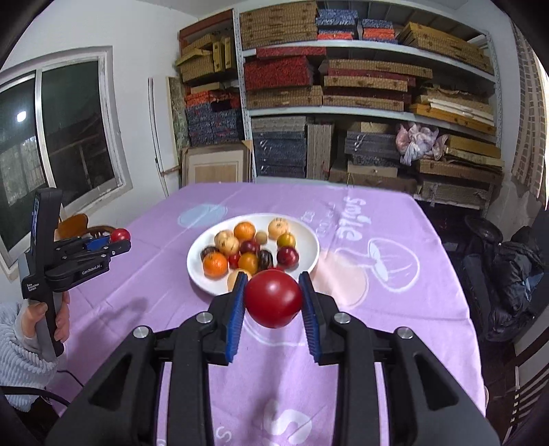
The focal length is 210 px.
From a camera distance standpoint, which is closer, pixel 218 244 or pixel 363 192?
pixel 218 244

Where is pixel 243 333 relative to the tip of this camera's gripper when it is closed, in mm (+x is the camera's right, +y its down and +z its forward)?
(-44, 121, 148)

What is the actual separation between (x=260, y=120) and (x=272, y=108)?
14.1 centimetres

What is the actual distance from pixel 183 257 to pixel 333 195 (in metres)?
0.493

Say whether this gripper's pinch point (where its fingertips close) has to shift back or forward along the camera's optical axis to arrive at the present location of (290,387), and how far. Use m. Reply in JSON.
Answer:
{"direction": "forward", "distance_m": 0.071}

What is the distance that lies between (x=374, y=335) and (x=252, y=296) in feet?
0.208

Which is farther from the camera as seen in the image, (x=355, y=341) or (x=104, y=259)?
(x=104, y=259)

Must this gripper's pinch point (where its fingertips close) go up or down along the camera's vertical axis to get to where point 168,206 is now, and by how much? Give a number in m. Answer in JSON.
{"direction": "up", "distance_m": 0.110}

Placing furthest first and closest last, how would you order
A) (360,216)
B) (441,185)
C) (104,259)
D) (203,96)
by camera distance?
(203,96), (441,185), (360,216), (104,259)

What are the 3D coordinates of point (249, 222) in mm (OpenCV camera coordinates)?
(-54, -10, 503)

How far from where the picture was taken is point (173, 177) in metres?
1.647

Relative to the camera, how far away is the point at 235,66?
1244mm

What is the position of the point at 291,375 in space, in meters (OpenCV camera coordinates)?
(0.024, 0.187, 0.215)

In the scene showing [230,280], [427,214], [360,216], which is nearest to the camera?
[230,280]

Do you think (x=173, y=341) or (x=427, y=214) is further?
(x=427, y=214)

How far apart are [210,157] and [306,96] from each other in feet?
2.785

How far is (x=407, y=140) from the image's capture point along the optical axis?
1.042m

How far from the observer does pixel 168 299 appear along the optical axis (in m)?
0.338

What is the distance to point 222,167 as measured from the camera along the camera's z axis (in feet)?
4.990

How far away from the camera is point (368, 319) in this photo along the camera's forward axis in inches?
10.82

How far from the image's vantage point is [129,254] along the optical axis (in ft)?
1.522

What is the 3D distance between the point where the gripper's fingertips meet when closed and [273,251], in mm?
302

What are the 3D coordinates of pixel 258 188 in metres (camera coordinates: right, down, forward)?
(-0.050, -0.141, 0.774)

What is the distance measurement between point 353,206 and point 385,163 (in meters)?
0.853

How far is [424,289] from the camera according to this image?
30.0 centimetres

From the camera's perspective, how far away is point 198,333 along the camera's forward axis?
0.069 metres

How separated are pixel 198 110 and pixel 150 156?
22.10 inches
